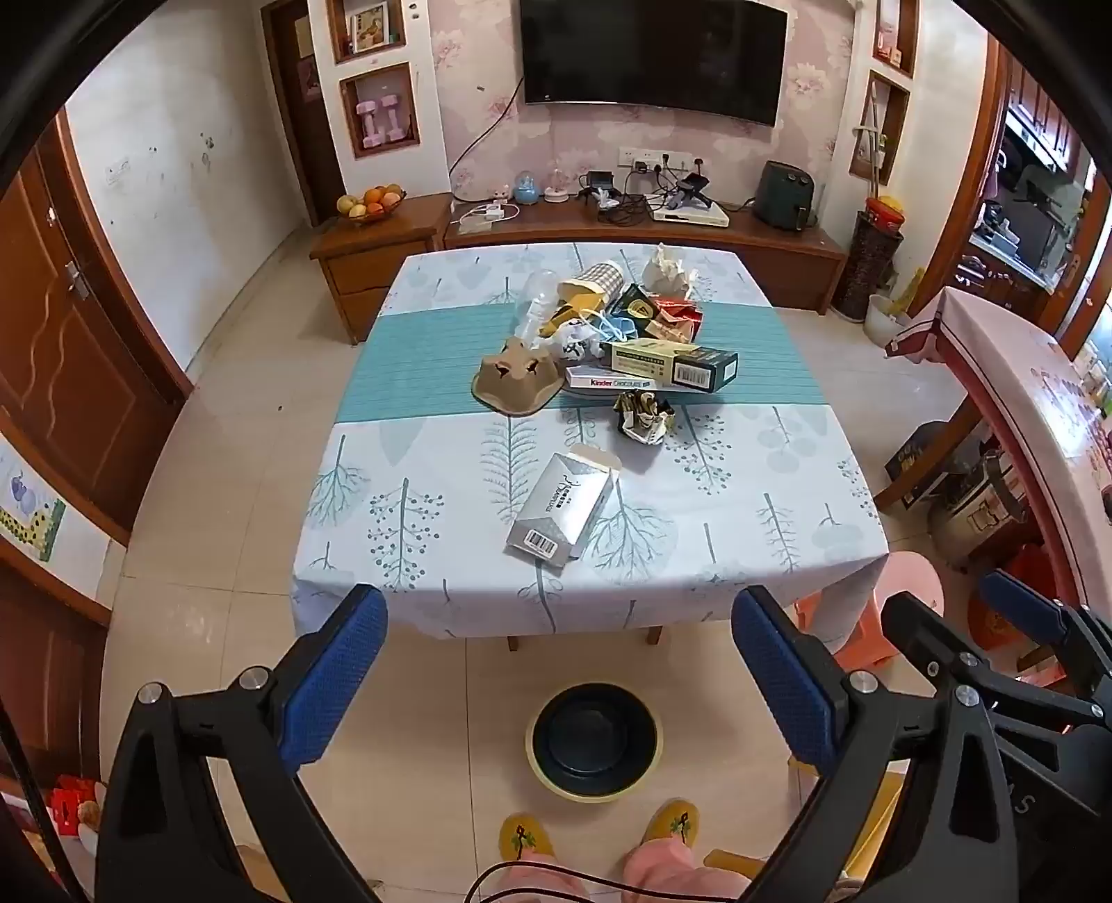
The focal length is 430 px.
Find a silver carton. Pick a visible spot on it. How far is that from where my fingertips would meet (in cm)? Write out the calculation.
Where the fingertips would meet: at (554, 580), depth ≈ 13.1 cm
Silver carton: at (561, 511), depth ≈ 42.3 cm
Ahead = object depth - fingertip depth = 42.3 - 13.1 = 29.2 cm
Right of the fingertips ≈ 0.7 cm
Down from the fingertips ≈ 0.7 cm
Straight-line distance = √(ahead² + right² + down²) = √(29.2² + 0.7² + 0.7²) = 29.2 cm
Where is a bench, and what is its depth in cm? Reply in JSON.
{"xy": [390, 556], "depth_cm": 40.4}
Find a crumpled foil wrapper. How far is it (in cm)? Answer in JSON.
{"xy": [645, 415], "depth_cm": 44.4}
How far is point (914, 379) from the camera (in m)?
1.531
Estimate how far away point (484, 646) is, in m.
0.972
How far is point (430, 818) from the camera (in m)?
0.718
